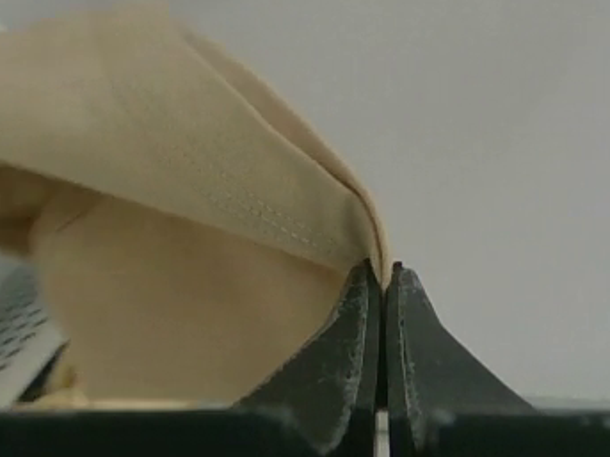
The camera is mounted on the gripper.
- Estimate the camera's range to the point at (317, 210). I need it in mm. Digits only.
= 156
- So how far away from us is the point at (514, 272) in this picture? I need it in mm. Digits only.
= 439
- how far away is the point at (258, 155) from the camera in this shot
I need it in mm. Digits only.
= 161
- Note to self: check how much farther the point at (463, 153) is from the camera than the point at (240, 118). I need it in mm. Digits only.
= 232
- How far does the point at (132, 105) lie from the point of view of this shot? I need it in mm. Digits only.
= 169
